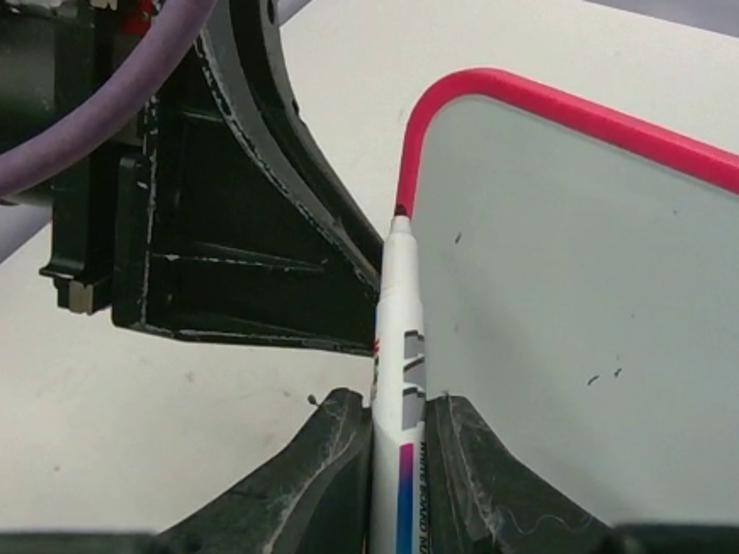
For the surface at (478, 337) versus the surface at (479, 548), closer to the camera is the surface at (479, 548).
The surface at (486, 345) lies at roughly twenty-one centimetres from the camera.
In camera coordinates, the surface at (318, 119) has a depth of sixty-two centimetres.
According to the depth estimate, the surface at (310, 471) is ten centimetres from the camera.
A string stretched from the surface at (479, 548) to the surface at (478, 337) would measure fourteen centimetres.
